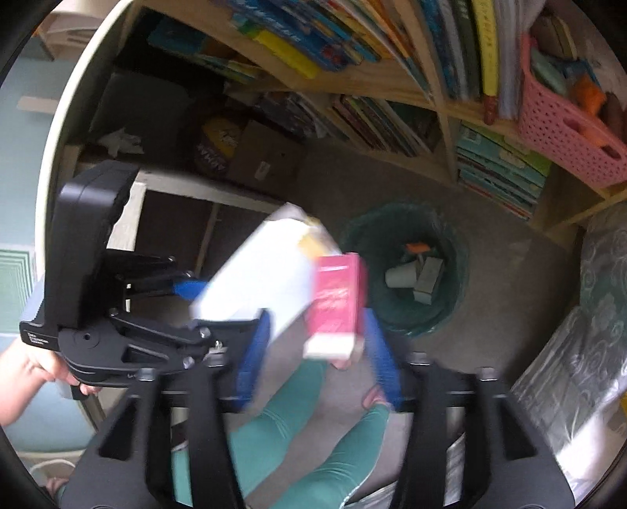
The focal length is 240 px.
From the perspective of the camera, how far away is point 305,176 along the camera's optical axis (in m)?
0.776

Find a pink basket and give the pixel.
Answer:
(564,133)

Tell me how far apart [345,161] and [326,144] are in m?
0.102

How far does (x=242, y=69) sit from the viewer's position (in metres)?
0.404

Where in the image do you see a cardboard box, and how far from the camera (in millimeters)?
[267, 165], 705 millimeters

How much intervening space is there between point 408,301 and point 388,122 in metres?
0.392

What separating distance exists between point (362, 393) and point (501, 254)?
54.0 cm

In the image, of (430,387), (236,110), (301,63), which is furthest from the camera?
(236,110)

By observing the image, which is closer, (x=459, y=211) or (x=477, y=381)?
(x=477, y=381)

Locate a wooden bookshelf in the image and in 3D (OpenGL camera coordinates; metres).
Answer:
[392,90], at (0.115, 0.249, -0.286)

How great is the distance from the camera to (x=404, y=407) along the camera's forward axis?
66 mm

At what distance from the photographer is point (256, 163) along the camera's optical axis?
67.6 cm

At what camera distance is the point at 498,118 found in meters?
0.198

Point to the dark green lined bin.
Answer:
(457,282)

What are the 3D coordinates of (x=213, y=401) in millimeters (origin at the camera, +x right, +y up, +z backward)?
(-30, -43, -56)

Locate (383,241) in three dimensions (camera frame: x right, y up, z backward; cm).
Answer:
(12.1, 2.7, -42.4)

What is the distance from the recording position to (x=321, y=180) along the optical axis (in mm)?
738

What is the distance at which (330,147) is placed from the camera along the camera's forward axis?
2.364 feet

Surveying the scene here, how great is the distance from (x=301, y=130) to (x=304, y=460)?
1260 millimetres

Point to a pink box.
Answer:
(337, 302)

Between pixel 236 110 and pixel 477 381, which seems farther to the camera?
pixel 236 110

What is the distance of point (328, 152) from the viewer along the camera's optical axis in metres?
0.725
